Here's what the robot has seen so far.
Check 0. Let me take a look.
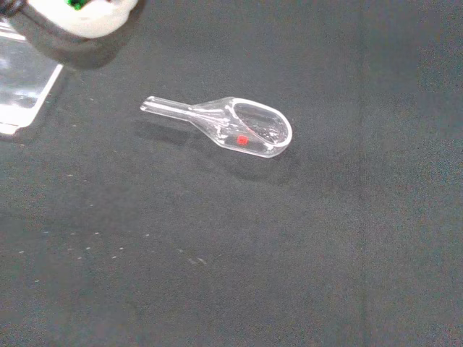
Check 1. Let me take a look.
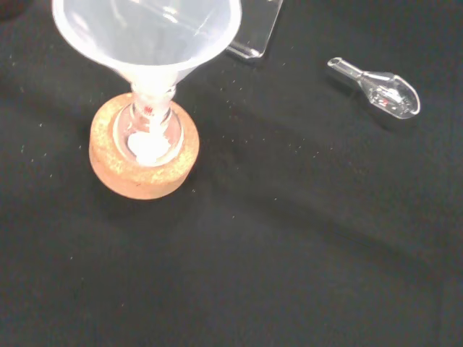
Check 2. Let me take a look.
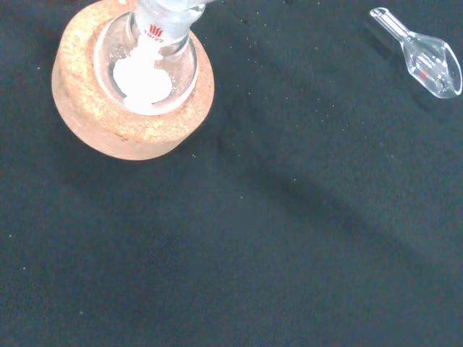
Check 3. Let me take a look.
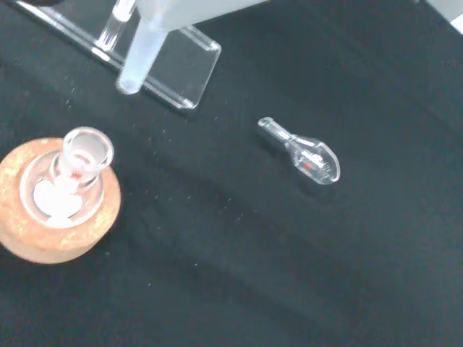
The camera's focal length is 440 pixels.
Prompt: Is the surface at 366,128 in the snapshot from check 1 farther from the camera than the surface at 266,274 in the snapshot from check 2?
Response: yes

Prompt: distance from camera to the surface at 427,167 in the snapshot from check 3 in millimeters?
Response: 624 mm

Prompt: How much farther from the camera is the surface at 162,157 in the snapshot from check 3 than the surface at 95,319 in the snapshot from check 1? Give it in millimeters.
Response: 90 mm

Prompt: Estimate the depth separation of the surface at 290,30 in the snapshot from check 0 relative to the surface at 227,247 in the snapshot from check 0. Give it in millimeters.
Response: 134 mm

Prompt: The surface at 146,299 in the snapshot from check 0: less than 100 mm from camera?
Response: no

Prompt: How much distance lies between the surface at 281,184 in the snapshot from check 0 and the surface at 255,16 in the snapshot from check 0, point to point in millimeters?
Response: 186 mm

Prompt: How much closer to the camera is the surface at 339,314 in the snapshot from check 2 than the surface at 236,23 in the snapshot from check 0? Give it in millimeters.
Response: 120 mm

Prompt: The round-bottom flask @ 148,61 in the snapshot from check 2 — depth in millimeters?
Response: 204 mm

